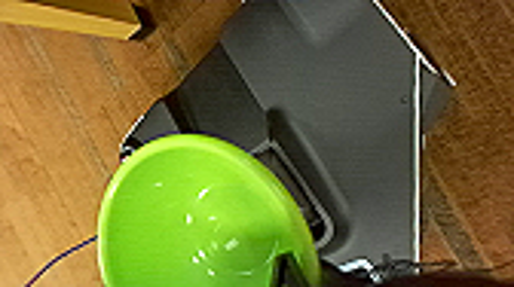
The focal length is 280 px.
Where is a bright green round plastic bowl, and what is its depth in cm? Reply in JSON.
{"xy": [200, 218], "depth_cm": 16.3}
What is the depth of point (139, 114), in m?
1.00
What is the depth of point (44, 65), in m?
1.20
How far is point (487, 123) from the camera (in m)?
0.57
